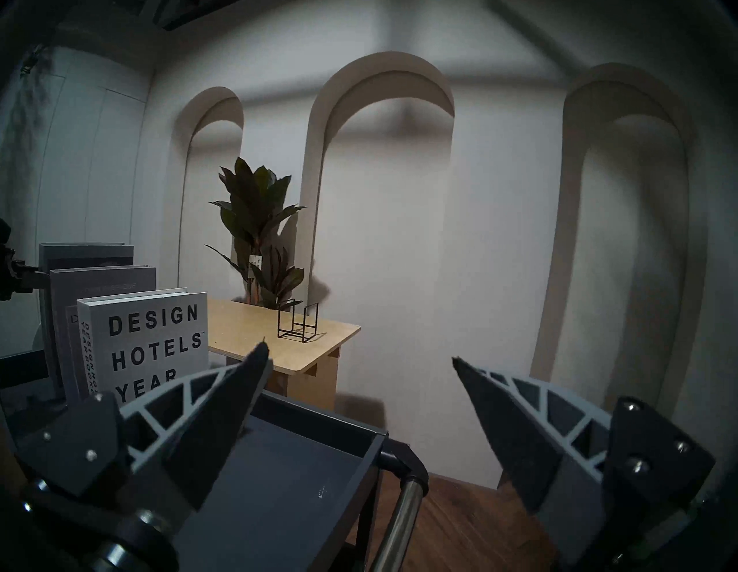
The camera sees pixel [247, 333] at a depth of 108.9 cm.
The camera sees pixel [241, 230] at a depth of 147.8 cm.
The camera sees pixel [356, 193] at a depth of 164.5 cm.
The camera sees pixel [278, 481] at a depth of 32.7 cm.
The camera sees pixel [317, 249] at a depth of 176.5 cm.
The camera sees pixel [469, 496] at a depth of 124.5 cm.
